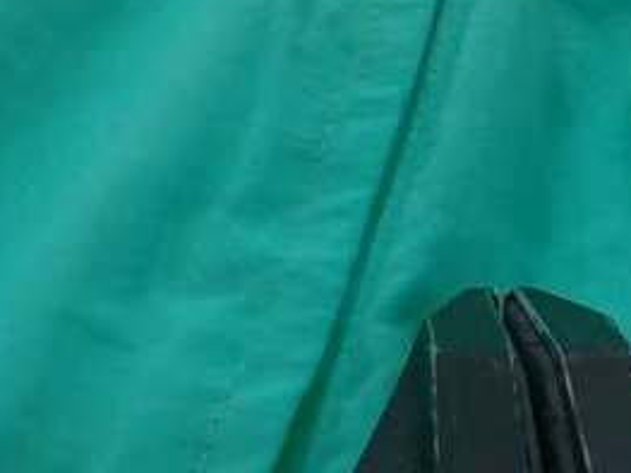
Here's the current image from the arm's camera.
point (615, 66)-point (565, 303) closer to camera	point (565, 303)
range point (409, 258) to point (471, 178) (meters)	0.013
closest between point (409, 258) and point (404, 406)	point (404, 406)
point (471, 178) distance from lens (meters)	0.108
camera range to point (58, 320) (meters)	0.096
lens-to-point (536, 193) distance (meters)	0.113
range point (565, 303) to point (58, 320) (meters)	0.050
